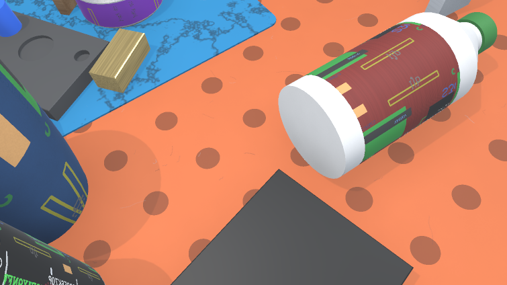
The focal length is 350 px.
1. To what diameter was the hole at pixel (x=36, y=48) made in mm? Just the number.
32
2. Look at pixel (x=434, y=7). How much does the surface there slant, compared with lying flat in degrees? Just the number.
90
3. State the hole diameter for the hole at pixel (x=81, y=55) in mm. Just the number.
14
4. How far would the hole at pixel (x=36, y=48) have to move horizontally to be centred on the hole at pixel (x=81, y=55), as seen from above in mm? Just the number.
47
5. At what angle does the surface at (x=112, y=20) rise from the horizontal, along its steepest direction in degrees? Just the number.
90
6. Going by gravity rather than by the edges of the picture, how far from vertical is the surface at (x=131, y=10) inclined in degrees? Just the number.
0
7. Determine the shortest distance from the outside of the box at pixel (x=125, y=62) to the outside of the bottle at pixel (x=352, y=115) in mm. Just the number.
136
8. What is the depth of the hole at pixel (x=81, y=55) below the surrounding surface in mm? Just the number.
5
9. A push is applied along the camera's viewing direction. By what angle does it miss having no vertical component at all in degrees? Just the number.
58
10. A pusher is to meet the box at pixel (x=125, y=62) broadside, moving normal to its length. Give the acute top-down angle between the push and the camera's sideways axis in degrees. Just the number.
20
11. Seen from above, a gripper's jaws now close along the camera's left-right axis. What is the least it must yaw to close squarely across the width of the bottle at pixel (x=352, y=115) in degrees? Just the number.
59
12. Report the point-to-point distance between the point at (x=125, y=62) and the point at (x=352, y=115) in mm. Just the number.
193
